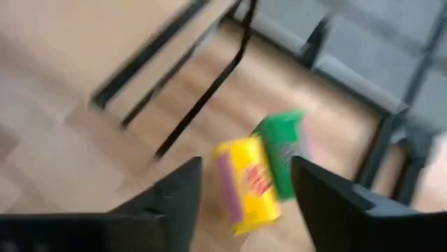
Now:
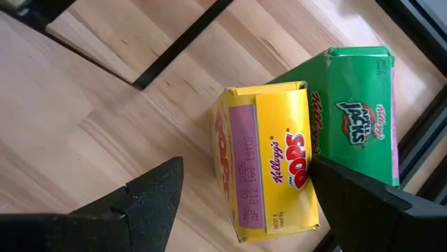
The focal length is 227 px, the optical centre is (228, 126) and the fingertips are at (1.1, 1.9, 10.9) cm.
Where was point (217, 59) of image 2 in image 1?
[210, 130]
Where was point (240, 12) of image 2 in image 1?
[222, 97]
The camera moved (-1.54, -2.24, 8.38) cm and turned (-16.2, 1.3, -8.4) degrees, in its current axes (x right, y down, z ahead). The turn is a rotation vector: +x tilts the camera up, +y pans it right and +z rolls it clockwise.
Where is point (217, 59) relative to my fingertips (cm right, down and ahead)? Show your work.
Match in image 1: (210, 130)
Lens distortion: small
With the camera's turn undone = (210, 130) rotated by (16.2, -1.3, 8.4) degrees = (208, 61)
Parallax in x = 208 - 217 = -9 px, too small to triangulate
Depth ≈ 21.9 cm
Right of the camera = (x - centre x) × depth / focal length = (217 - 228) × 21.9 / 227 = -1.1 cm
Down from the camera = (y - centre y) × depth / focal length = (59 - 126) × 21.9 / 227 = -6.5 cm
From the fingertips = (right, down, depth) - fingertips = (-1.1, -6.5, 21.9) - (1.1, 1.9, 10.9) = (-2.2, -8.4, 11.0) cm
Would the fingertips close on that exact spot? no
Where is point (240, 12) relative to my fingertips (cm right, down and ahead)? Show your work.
Match in image 1: (222, 97)
Lens distortion: small
With the camera's turn undone = (222, 97) rotated by (16.2, -1.3, 8.4) degrees = (226, 27)
Parallax in y = 27 - 12 = 15 px
Pixels from centre = 27 - 126 = -99 px
Depth = (focal length × move down - pixels from centre × move ahead) / parallax = (227 × (-2.24) - (-99) × 8.38) / 15 = (-508.48 - (-829.62)) / 15 = 321.14 / 15 = 21.4 cm
Right of the camera = (x - centre x) × depth / focal length = (240 - 228) × 21.4 / 227 = 1.1 cm
Down from the camera = (y - centre y) × depth / focal length = (12 - 126) × 21.4 / 227 = -10.7 cm
From the fingertips = (right, down, depth) - fingertips = (1.1, -10.7, 21.4) - (1.1, 1.9, 10.9) = (0.0, -12.6, 10.5) cm
Would the fingertips close on that exact spot? no
